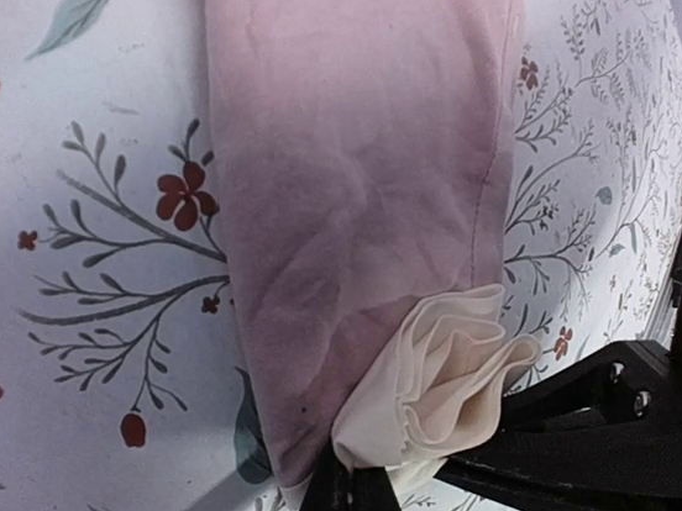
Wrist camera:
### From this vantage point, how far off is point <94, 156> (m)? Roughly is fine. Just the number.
0.07

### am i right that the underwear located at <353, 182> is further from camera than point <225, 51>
Yes.

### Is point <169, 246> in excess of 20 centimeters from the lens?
No.

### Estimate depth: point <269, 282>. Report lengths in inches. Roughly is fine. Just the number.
4

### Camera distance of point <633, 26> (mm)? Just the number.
228

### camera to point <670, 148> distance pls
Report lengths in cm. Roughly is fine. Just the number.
30

